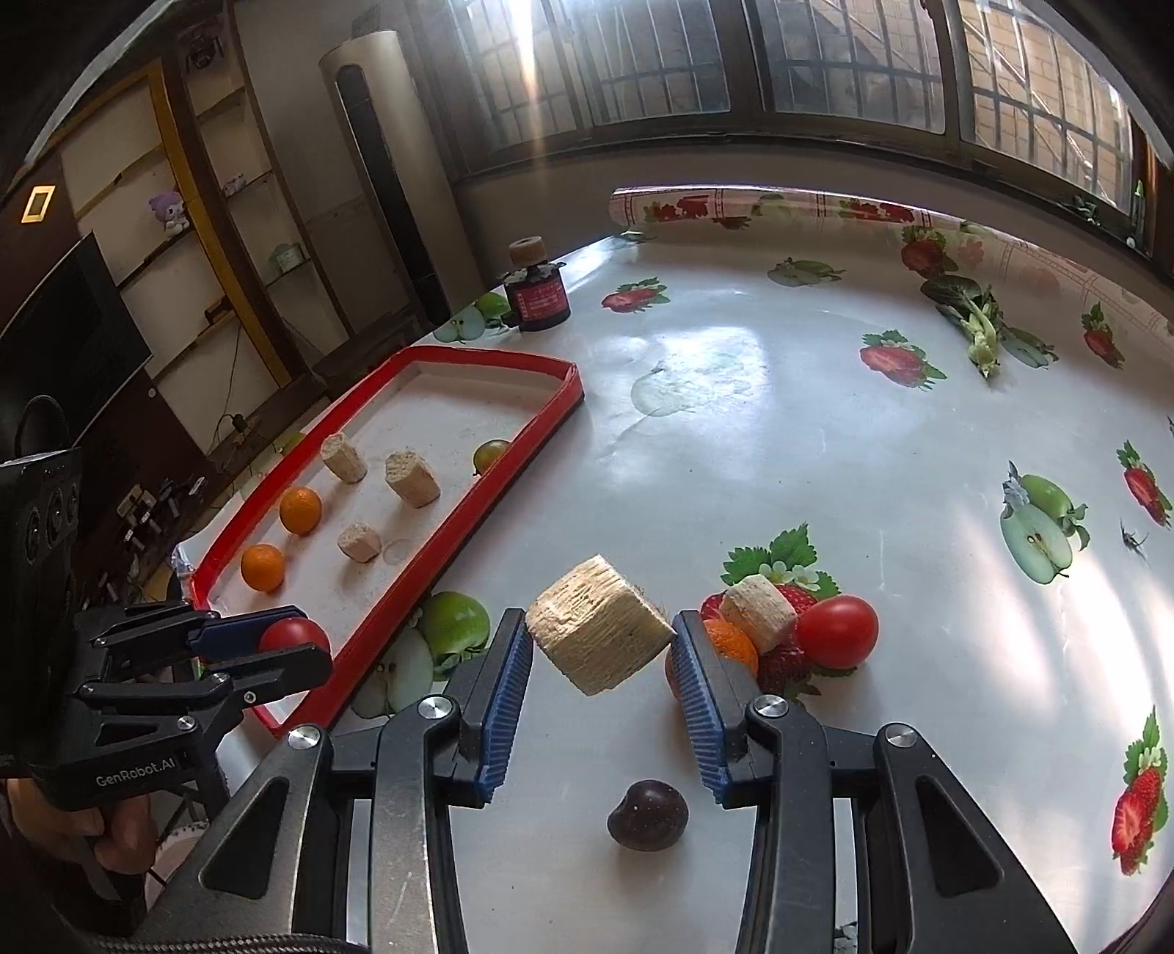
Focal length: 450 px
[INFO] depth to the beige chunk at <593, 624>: 4.2 inches.
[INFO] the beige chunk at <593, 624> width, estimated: 1.2 inches.
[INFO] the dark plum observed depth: 5.0 inches.
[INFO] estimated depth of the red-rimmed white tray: 14.3 inches.
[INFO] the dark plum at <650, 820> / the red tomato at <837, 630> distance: 3.9 inches.
